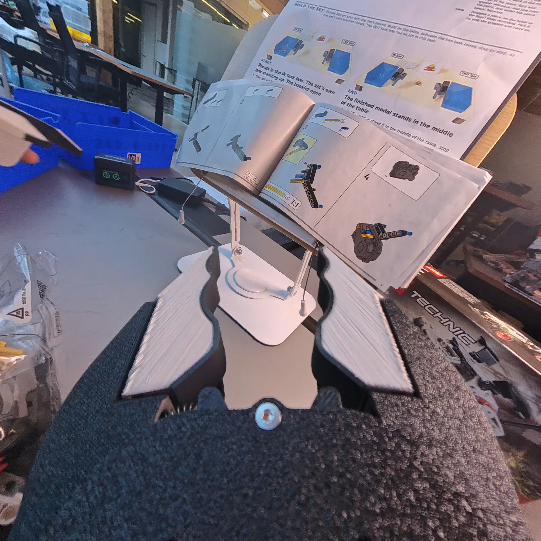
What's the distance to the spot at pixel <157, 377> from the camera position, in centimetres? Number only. 6.4
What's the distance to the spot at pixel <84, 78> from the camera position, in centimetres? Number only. 257.6
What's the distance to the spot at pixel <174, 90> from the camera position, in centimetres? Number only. 280.8
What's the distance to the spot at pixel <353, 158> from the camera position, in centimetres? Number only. 23.4
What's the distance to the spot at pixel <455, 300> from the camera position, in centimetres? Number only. 29.8
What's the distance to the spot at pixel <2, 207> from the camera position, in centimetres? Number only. 35.2
